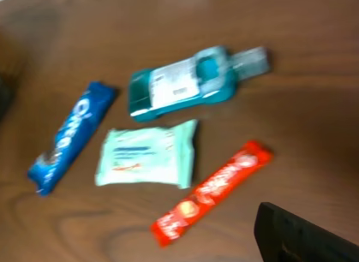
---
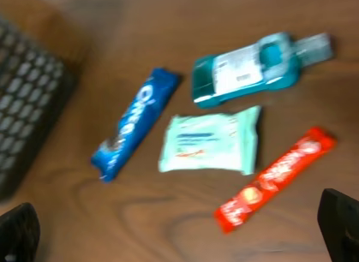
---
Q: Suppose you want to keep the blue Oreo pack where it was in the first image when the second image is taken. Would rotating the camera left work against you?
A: yes
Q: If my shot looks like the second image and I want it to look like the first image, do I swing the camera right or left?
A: right
